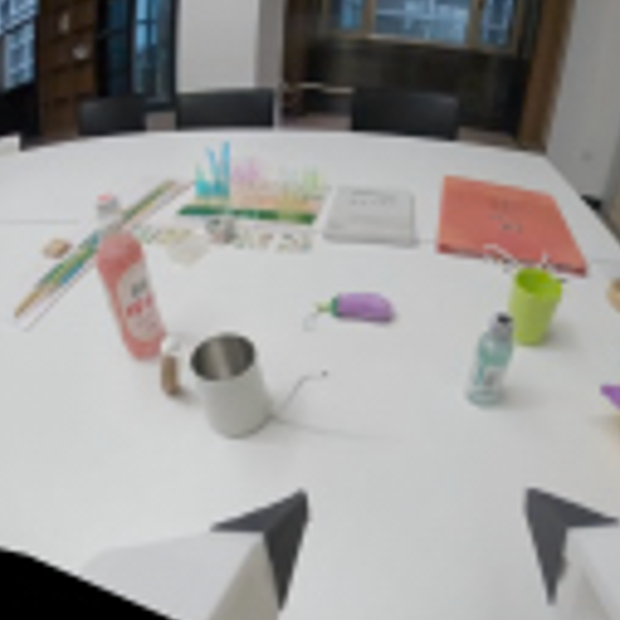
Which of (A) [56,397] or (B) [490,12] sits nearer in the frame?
(A) [56,397]

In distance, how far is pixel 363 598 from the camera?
1.016ft

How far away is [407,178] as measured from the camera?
1.046 metres

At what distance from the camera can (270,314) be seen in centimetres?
62.4

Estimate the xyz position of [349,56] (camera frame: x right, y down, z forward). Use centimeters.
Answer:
(31.3, -291.8, 429.6)

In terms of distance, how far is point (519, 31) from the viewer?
11.885 feet

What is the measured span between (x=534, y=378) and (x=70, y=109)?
20.712 feet

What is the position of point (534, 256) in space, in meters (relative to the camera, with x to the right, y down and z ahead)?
(0.412, -0.100, 0.709)

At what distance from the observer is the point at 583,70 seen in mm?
2238

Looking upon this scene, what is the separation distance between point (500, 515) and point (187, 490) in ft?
1.037

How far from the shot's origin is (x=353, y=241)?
0.779 meters

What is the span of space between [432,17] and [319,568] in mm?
5075

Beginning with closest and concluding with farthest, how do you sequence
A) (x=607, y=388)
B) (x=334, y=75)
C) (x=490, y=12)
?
(x=607, y=388) → (x=490, y=12) → (x=334, y=75)

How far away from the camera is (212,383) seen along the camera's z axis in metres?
0.406

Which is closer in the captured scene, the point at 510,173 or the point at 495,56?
the point at 510,173

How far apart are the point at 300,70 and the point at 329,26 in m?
0.728

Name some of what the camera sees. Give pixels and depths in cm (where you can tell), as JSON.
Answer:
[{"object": "pink bottle", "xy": [129, 295], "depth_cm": 49.0}, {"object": "green cup", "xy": [534, 305], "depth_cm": 49.7}, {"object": "orange folder", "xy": [510, 222], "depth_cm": 81.9}, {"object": "metal cup", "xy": [227, 383]}, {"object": "table", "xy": [422, 456], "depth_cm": 42.4}, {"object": "white booklet", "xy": [373, 212], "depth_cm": 84.6}]

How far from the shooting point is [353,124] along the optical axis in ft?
5.775
